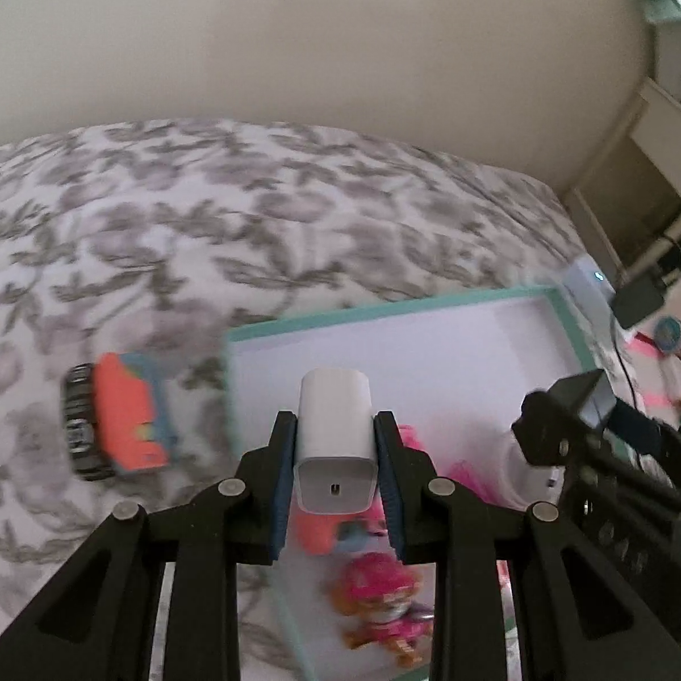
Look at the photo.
The width of the white charger block at (334,443) is 2.5 centimetres.
The real-world distance between the floral bedspread at (280,213) and the white charger block at (334,443) is approximately 23.1 centimetres.
Along the camera's viewing axis, the white charger block at (334,443) is 10.4 centimetres out.
